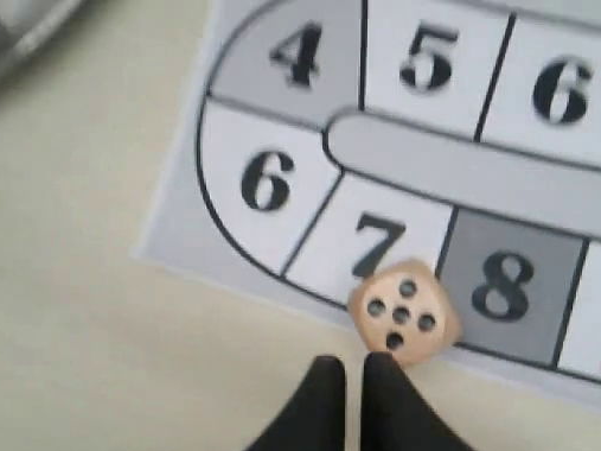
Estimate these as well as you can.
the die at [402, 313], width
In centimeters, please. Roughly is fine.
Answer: 3 centimeters
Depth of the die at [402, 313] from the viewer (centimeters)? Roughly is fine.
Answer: 18 centimeters
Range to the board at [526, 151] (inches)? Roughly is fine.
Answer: 8 inches
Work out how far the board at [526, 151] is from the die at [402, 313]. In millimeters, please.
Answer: 76 millimeters
